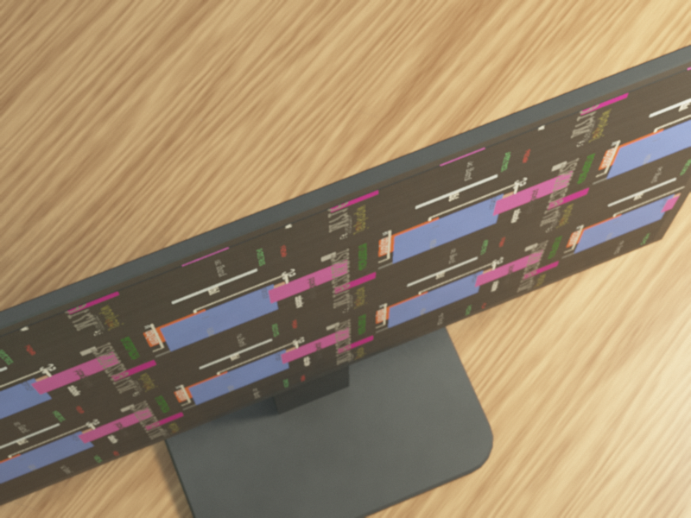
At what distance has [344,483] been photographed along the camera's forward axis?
102.6 centimetres

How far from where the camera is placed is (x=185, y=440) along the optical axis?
1.037 metres

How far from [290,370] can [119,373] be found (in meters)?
0.160

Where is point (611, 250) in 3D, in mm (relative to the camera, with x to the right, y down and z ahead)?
(174, -5, 947)

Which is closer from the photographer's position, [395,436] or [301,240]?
[301,240]

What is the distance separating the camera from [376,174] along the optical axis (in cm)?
65.9

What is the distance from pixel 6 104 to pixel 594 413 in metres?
0.508

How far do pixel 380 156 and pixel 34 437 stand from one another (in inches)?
16.00

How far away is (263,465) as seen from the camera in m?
1.031

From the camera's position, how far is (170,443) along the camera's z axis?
1037mm

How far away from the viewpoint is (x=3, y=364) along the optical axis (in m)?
0.681

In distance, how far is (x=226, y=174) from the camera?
43.80 inches

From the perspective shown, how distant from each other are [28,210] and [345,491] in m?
0.324

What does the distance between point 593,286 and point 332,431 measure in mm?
224

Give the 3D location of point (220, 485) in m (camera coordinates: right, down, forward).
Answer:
(-0.088, 0.160, 1.027)

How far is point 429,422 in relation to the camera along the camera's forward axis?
3.411 feet

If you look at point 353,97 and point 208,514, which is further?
point 353,97

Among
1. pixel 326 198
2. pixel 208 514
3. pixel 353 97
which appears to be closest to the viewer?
pixel 326 198

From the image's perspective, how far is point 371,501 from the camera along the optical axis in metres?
1.022

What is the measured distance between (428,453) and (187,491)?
173mm

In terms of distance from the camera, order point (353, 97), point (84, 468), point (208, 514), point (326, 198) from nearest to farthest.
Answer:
point (326, 198)
point (84, 468)
point (208, 514)
point (353, 97)

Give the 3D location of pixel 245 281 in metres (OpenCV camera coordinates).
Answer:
(-0.049, 0.011, 0.709)

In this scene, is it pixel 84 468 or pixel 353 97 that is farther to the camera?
pixel 353 97
